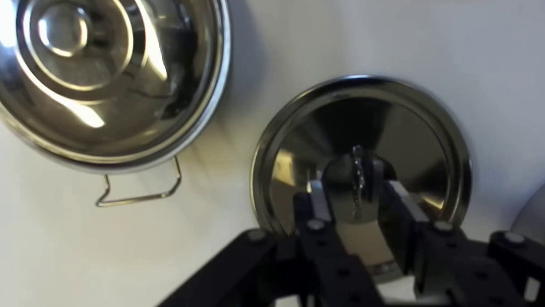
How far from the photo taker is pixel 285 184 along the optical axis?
0.185 metres

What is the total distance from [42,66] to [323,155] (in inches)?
4.68

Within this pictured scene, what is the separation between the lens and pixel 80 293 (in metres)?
0.216

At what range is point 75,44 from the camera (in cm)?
15.0

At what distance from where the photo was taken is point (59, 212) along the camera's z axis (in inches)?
8.20

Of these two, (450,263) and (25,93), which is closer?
(450,263)

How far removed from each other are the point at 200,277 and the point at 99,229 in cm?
12.7

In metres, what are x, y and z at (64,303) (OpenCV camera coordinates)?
(-0.114, 0.083, 0.219)

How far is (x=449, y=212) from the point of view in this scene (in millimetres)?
179

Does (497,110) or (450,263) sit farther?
(497,110)

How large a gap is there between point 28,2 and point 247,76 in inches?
3.46

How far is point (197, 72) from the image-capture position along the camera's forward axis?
0.527 ft

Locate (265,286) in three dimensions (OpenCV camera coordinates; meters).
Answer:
(-0.002, 0.039, 0.116)

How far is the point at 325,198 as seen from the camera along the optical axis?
5.97 inches

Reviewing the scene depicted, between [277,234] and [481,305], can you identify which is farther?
[277,234]

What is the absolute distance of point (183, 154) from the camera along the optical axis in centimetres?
19.3

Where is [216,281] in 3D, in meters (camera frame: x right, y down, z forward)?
(-0.014, 0.032, 0.100)

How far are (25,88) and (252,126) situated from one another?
92mm

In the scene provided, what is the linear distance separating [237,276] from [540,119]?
152mm

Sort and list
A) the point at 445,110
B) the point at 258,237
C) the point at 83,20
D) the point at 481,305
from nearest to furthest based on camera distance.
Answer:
the point at 481,305 → the point at 258,237 → the point at 83,20 → the point at 445,110

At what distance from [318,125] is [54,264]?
0.524 feet

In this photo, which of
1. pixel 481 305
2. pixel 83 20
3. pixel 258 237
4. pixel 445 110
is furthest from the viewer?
pixel 445 110

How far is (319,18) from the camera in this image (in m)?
0.175
